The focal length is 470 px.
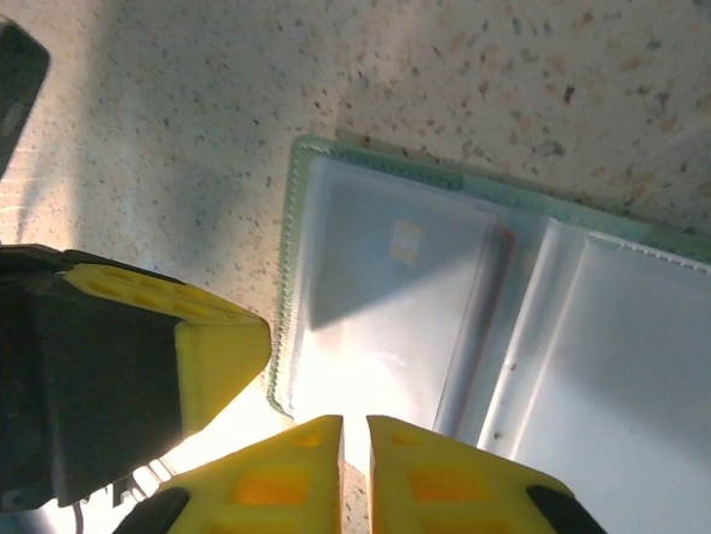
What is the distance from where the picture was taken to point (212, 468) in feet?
0.226

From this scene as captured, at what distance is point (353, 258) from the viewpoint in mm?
139

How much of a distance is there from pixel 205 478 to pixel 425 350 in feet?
0.242

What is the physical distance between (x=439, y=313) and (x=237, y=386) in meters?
0.066

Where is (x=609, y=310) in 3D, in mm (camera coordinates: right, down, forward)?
(53, 9, 98)

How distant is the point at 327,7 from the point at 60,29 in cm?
21.0

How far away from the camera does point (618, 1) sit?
9.3 centimetres

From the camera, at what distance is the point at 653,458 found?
0.098m

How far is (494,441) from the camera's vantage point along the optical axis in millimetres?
121

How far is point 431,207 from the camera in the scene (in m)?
0.116

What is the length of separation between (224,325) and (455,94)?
0.291 feet

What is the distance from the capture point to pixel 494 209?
0.360 ft

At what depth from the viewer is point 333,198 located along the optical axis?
14.4 cm

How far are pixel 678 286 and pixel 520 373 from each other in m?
0.039

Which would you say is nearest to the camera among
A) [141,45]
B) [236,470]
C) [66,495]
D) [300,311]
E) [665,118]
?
[236,470]

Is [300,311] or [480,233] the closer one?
[480,233]

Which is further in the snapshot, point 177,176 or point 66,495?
point 177,176

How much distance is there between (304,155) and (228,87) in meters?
0.048

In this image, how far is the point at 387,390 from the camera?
13.9 cm

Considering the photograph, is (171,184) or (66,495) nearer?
(66,495)

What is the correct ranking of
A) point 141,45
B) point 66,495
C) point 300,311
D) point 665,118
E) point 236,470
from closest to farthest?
point 236,470 → point 665,118 → point 66,495 → point 300,311 → point 141,45

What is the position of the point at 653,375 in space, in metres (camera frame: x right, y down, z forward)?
(0.060, 0.022, 0.095)

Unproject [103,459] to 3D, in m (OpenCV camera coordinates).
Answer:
(-0.066, 0.050, 0.120)
